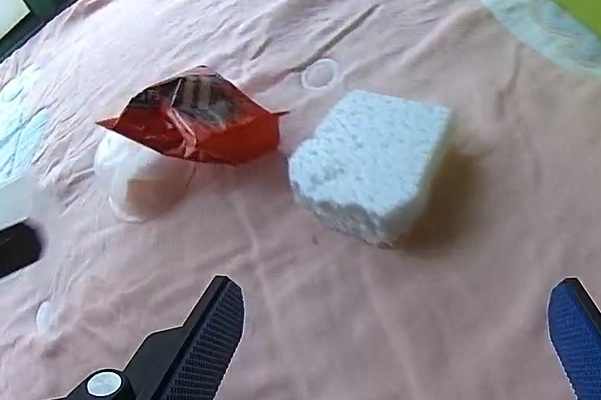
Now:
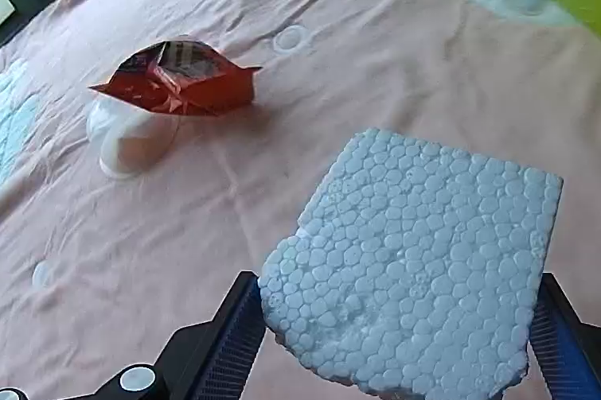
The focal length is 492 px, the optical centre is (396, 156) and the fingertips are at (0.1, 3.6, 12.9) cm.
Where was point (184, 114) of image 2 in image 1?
[200, 161]
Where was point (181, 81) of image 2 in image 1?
[197, 129]
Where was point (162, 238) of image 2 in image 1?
[174, 298]
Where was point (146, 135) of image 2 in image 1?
[160, 177]
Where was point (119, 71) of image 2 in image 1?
[130, 105]
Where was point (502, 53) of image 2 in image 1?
[561, 112]
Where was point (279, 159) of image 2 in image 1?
[307, 221]
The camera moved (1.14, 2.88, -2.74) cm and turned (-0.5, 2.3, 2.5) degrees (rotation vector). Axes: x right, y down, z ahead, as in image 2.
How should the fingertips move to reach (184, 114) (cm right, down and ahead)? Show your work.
In image 1: (200, 161)
Lens distortion: too large to triangulate
Depth ~ 25.9 cm
Right of the camera ~ -12.0 cm
Down from the camera ~ -2.4 cm
From the fingertips = (right, down, depth) - fingertips = (-12.0, -2.4, 25.9) - (0.1, 3.6, 12.9) = (-12.1, -6.0, 13.0) cm
Between the fingers? no
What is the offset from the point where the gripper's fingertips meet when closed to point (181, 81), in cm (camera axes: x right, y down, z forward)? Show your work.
In image 1: (197, 129)
Lens distortion: too large to triangulate
Depth ~ 23.7 cm
Right of the camera ~ -11.2 cm
Down from the camera ~ -3.9 cm
From the fingertips = (right, down, depth) - fingertips = (-11.2, -3.9, 23.7) - (0.1, 3.6, 12.9) = (-11.3, -7.5, 10.8) cm
Between the fingers? no
